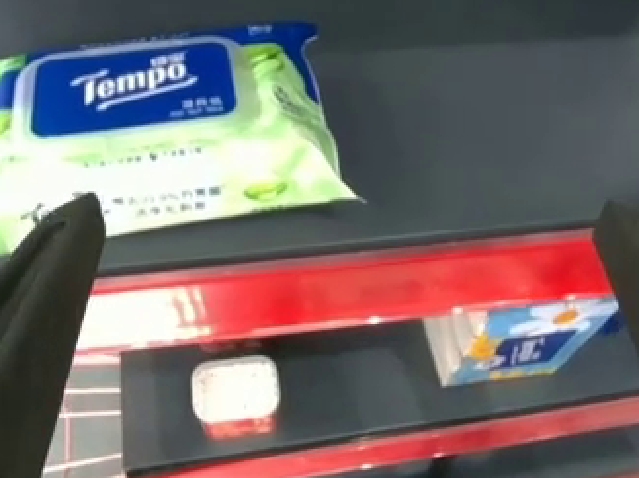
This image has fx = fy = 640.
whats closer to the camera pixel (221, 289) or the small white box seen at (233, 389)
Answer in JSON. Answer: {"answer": "pixel (221, 289)"}
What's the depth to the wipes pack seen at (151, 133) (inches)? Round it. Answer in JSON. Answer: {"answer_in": 12}
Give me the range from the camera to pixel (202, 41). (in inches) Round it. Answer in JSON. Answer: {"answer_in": 13}
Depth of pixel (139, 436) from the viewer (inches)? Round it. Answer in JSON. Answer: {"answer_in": 27}
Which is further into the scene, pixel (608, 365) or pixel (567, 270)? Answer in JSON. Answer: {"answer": "pixel (608, 365)"}
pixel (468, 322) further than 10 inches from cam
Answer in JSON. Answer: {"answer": true}
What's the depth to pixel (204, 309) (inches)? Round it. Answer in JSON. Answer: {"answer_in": 13}
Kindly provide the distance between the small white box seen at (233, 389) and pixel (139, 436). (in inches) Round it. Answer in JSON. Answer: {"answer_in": 5}
